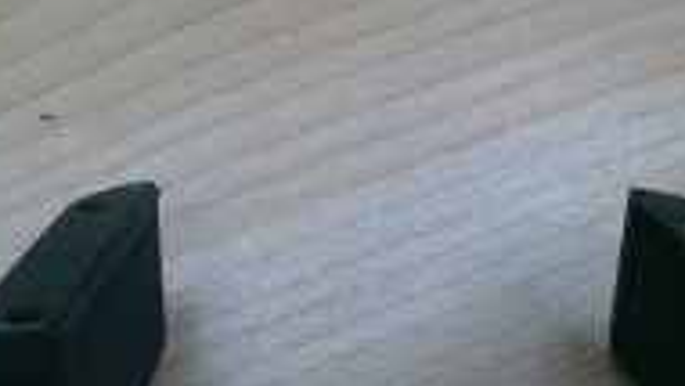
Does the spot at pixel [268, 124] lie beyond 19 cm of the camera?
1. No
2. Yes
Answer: 1.
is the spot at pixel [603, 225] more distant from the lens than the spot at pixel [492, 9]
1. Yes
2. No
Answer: 2.
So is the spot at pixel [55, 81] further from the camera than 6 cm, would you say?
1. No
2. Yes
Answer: 2.
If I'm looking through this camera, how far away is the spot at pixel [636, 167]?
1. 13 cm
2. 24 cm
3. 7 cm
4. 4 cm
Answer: 1.
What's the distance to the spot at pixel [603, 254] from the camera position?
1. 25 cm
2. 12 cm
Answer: 2.
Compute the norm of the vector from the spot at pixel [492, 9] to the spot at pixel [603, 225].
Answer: 5 cm
